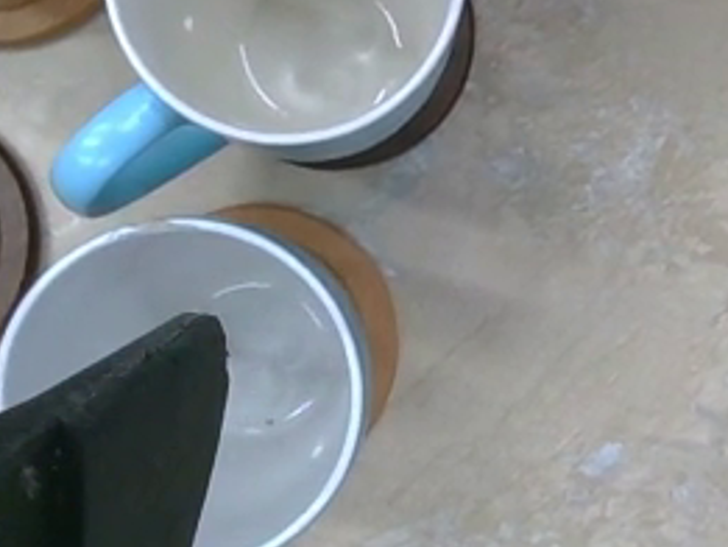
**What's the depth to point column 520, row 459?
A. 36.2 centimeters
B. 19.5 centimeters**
A

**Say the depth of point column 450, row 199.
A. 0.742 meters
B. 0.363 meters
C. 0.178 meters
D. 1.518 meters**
B

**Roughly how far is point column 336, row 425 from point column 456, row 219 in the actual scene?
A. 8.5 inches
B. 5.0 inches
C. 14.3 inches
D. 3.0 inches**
D

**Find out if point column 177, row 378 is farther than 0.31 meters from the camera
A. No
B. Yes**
A

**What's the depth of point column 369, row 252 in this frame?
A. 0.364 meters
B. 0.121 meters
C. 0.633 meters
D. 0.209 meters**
A

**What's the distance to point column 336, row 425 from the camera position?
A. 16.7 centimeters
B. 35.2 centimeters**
B

